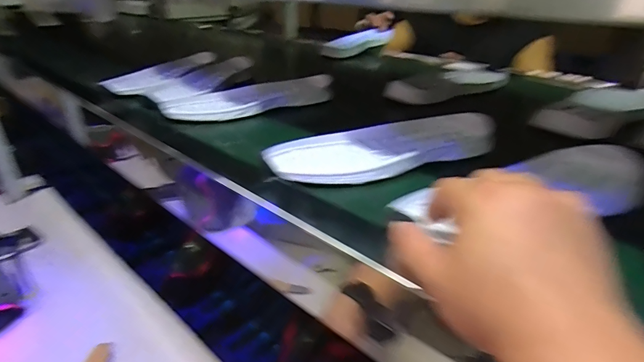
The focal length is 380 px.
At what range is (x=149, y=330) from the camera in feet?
2.089

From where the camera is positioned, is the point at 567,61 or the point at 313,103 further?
the point at 567,61

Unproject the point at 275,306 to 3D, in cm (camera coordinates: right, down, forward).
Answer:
(-8.7, 23.4, 71.2)

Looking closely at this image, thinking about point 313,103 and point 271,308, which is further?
point 271,308

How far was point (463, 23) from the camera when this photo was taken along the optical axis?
1.439 meters

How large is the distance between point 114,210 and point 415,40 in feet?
4.084

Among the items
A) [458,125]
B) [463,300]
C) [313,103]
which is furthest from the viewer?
[313,103]

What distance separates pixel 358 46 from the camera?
3.252 feet

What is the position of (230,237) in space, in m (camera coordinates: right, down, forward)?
(-0.184, 0.114, 0.759)

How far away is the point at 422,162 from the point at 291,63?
116.8 cm

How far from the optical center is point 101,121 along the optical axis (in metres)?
0.967

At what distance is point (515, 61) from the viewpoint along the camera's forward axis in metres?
1.399

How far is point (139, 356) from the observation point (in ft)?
2.016

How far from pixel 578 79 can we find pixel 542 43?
756mm

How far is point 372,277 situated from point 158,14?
2.145m

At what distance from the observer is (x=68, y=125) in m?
0.982

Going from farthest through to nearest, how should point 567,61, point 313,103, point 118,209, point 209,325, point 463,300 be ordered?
point 567,61 → point 118,209 → point 209,325 → point 313,103 → point 463,300

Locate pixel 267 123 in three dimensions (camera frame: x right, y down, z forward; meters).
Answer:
(-0.081, -0.084, 0.553)

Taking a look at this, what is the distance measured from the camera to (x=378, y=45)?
103.4 cm

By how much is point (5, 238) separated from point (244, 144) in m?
0.446

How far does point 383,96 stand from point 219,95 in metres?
0.272

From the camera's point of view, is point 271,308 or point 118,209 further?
point 118,209

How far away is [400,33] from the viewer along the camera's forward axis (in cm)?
151.3
